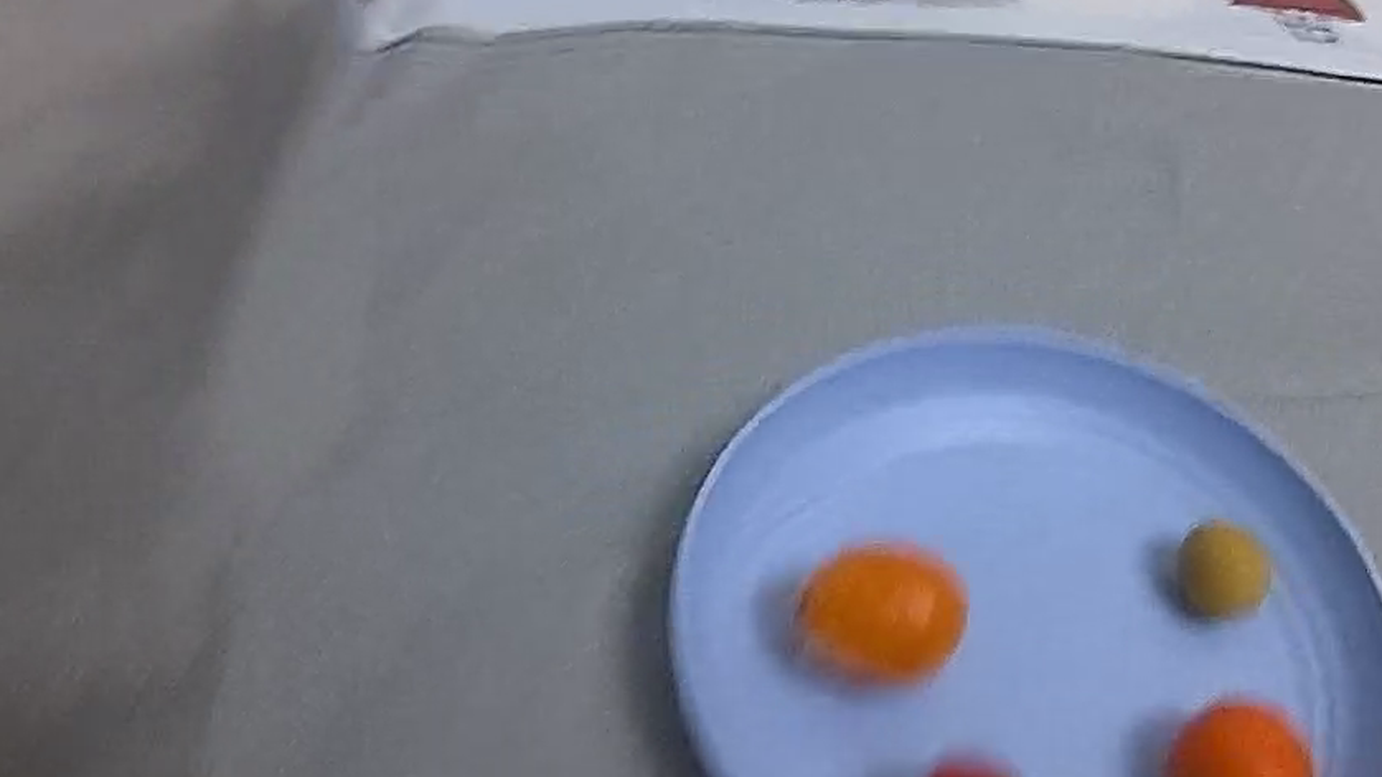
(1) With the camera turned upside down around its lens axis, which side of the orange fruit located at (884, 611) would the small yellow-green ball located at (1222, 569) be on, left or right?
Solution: left
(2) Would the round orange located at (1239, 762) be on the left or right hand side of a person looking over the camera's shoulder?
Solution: right
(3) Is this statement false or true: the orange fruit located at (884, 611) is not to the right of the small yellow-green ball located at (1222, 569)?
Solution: true
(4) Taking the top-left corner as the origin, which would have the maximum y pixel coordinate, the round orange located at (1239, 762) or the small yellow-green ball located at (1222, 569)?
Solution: the round orange
